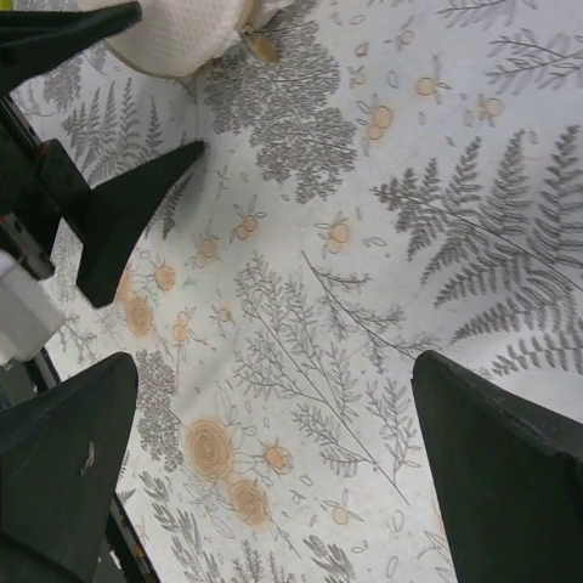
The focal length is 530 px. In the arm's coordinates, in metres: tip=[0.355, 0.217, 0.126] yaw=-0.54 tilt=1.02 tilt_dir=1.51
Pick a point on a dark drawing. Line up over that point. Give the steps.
Dark drawing: at (262, 97)
Where the gripper would land: (430, 331)
Gap right in the image ≈ -0.097 m
Gap up in the image ≈ 0.128 m
Image right, in the arm's axes = (cos(yaw), sin(yaw)) = (cos(-0.54), sin(-0.54)) = (0.858, -0.514)
Image up, in the arm's axes = (-sin(yaw), cos(yaw)) = (0.514, 0.858)
Move = gap right × image right + gap up × image up = -0.097 × (0.858, -0.514) + 0.128 × (0.514, 0.858) = (-0.017, 0.160) m
Goal = tip + move = (0.355, 0.217) + (-0.017, 0.160) = (0.338, 0.377) m
Length of the move = √((-0.017)² + 0.160²) = 0.161 m
Already lined up (within 0.02 m)? 0.161 ≥ 0.02, so no
